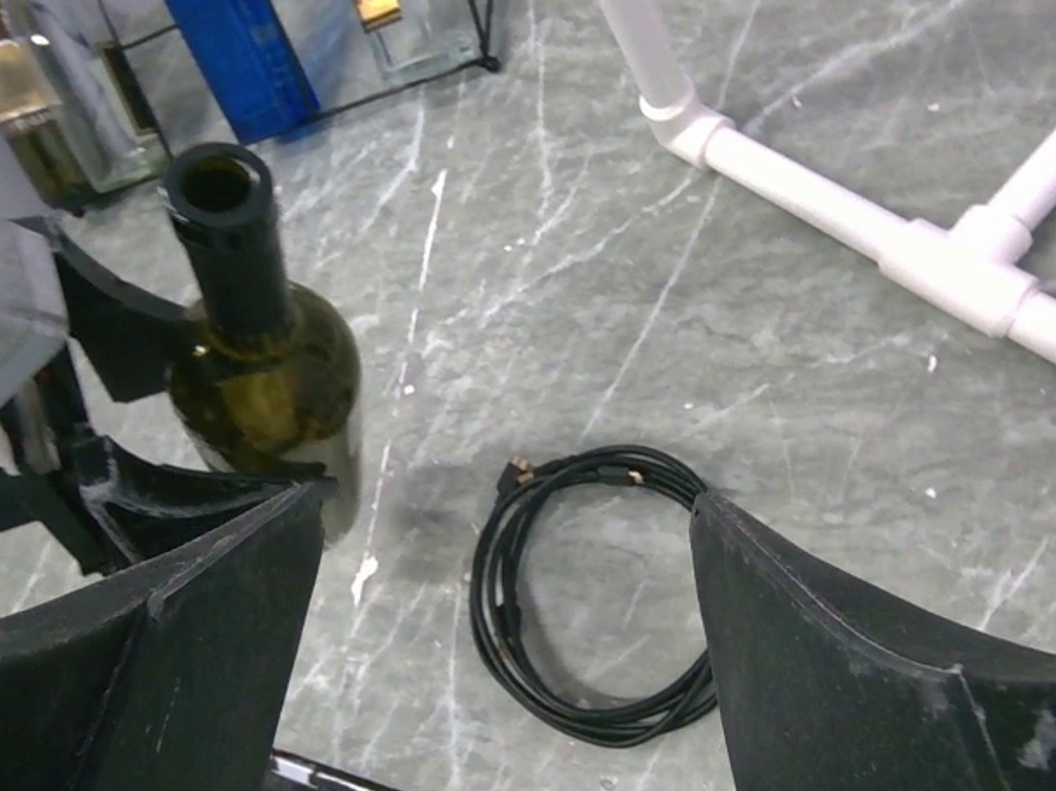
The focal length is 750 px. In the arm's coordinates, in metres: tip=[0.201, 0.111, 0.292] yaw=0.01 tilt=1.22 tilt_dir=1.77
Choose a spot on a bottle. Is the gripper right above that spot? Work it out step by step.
Bottle: pixel (265, 362)
Where the gripper would land: (771, 594)
Offset right in the image ≈ -0.121 m
Offset up in the image ≈ 0.067 m
Image right, in the arm's axes = (cos(yaw), sin(yaw)) = (cos(0.01), sin(0.01)) = (1.000, 0.010)
Image up, in the arm's axes = (-sin(yaw), cos(yaw)) = (-0.010, 1.000)
Move = offset right × image right + offset up × image up = -0.121 × (1.000, 0.010) + 0.067 × (-0.010, 1.000) = (-0.122, 0.066) m
New position = tip + move = (0.201, 0.111) + (-0.122, 0.066) = (0.079, 0.177) m
Length of the move = √((-0.122)² + 0.066²) = 0.139 m
Lined up (within 0.02 m)? 0.139 ≥ 0.02, so no
